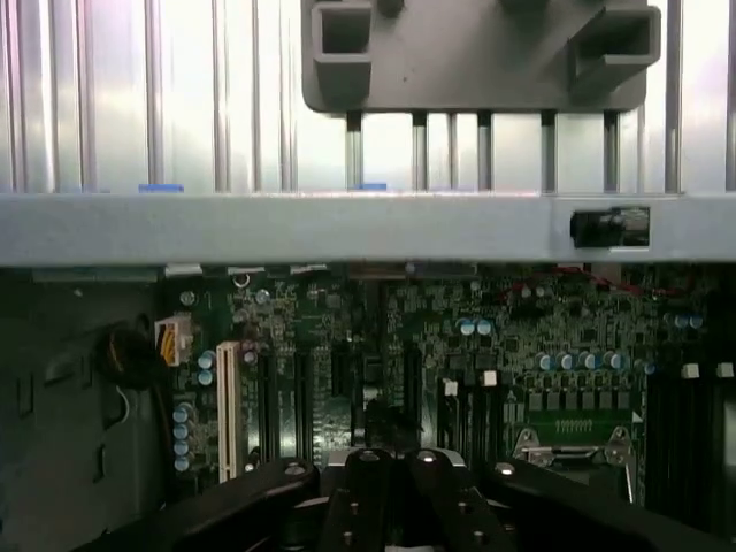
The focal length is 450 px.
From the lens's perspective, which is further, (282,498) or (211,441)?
(211,441)

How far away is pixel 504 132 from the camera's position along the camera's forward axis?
27.6cm

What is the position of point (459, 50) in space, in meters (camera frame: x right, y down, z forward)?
(0.055, -0.138, 0.267)

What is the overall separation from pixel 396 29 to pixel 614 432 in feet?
0.89

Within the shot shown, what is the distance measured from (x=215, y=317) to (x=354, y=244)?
0.17 meters

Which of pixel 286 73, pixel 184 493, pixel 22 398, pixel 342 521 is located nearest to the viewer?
pixel 342 521

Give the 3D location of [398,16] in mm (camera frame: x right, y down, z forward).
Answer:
(19, -156, 265)

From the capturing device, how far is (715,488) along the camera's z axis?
265 mm

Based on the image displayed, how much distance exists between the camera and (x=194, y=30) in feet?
0.87

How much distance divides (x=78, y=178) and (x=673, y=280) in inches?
13.98

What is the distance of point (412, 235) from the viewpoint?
0.11 metres

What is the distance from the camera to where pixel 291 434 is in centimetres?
25.6

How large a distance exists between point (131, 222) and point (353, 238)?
5.1 centimetres

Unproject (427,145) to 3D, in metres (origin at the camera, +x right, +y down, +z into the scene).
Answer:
(0.036, -0.082, 0.274)

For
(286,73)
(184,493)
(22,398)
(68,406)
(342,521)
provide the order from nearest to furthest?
(342,521) → (22,398) → (68,406) → (184,493) → (286,73)

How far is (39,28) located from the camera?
0.859 ft

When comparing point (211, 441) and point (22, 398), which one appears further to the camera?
point (211, 441)

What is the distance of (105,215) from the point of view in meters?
0.10

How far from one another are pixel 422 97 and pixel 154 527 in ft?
0.83

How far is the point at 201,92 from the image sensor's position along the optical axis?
0.27 meters

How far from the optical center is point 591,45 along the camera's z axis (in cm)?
25.7

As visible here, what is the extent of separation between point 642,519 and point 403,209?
3.02 inches
